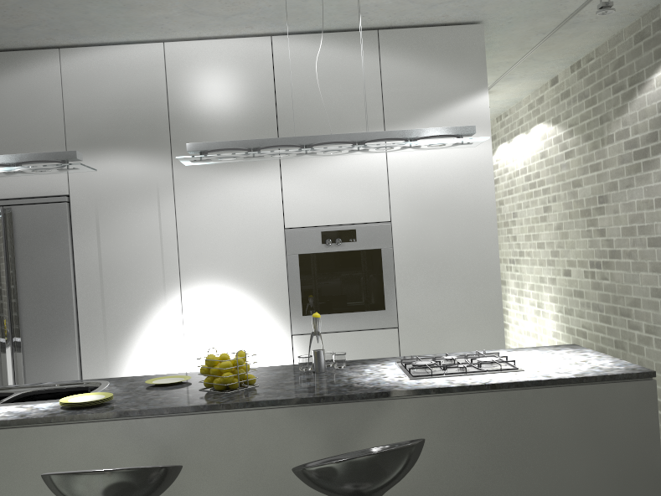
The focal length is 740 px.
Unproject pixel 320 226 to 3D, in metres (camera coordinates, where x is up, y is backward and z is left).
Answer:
(0.14, -5.03, 0.07)

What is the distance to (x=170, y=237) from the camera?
4.83 meters

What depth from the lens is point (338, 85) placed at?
4.87m

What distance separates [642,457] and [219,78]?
334cm

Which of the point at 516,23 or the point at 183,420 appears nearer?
the point at 183,420

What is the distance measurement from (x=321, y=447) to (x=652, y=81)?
3513mm

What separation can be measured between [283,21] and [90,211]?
1.74 meters

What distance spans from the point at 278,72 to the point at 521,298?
14.9ft

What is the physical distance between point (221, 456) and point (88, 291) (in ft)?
7.38

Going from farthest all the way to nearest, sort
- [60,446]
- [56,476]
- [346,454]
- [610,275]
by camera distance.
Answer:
[610,275]
[60,446]
[346,454]
[56,476]

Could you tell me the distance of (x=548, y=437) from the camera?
2992 millimetres

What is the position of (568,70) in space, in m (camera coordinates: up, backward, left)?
(1.53, -6.43, -2.05)

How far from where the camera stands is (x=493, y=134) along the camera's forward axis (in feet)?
29.5

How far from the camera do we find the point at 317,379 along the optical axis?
3.34 metres

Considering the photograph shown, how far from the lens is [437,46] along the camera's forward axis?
490 centimetres

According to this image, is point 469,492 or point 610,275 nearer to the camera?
point 469,492

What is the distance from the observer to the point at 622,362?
10.7ft

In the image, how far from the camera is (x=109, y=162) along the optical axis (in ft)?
15.8

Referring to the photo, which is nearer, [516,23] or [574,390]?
[574,390]

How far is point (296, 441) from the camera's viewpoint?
2954mm

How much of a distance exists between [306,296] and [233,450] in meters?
1.98

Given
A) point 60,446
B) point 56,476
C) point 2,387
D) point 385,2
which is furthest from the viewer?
point 385,2

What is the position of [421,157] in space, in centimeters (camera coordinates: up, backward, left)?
(60, -489, -60)
